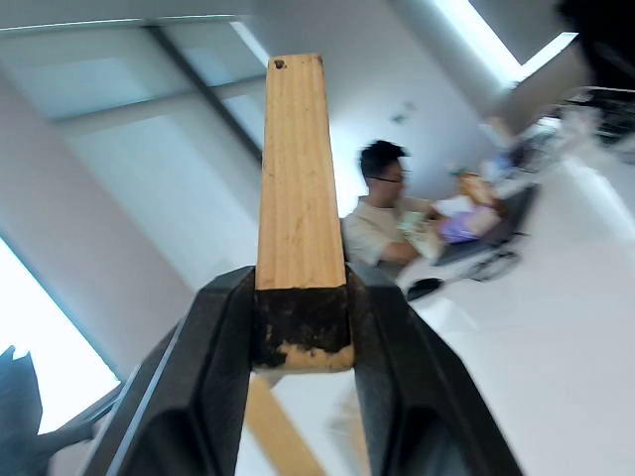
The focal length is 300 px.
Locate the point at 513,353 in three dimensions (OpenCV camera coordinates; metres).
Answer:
(0.289, 0.141, 0.432)

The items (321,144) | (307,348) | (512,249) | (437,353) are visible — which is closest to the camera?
(437,353)

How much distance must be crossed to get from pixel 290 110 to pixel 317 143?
0.021 m

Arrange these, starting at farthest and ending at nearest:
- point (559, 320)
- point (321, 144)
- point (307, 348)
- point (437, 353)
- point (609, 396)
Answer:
point (559, 320), point (609, 396), point (321, 144), point (307, 348), point (437, 353)

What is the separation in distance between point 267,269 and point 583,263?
624mm

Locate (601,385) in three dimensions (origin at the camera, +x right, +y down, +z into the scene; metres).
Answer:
(0.305, 0.136, 0.312)

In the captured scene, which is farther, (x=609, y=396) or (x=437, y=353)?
(x=609, y=396)

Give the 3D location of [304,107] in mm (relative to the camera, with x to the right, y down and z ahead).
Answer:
(-3, -62, 126)

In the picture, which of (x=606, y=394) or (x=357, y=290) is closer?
(x=357, y=290)

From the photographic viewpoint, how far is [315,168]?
11.2cm

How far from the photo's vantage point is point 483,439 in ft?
0.160

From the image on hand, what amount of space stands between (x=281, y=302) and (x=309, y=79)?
3.92 inches

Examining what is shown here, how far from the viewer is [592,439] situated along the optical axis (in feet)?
0.899

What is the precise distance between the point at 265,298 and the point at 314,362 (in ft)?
0.074

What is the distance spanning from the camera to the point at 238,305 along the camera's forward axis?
0.251ft

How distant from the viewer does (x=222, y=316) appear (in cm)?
6.7

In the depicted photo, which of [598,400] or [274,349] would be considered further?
[598,400]

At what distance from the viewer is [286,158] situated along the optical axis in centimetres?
11.5

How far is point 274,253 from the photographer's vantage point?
0.313 ft

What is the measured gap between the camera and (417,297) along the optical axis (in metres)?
0.807

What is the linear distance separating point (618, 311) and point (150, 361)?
1.725 ft

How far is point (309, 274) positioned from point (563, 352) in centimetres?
44.6

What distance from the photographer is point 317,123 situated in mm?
122
